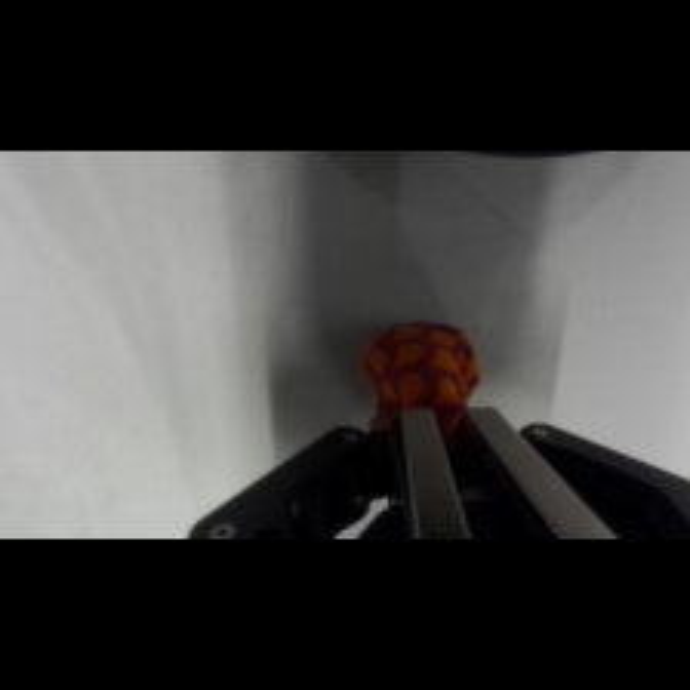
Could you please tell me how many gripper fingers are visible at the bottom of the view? Two
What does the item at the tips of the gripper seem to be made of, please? Fabric, it seems
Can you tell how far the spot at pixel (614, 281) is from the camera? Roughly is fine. 16 cm
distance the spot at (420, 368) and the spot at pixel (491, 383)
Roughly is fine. 6 cm
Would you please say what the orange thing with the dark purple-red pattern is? It looks like a small, soft, bunched-up piece of patterned cloth or a little cloth bag, though I can't be certain.
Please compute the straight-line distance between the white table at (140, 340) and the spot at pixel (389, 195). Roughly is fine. 12 cm
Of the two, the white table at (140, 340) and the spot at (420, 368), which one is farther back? the white table
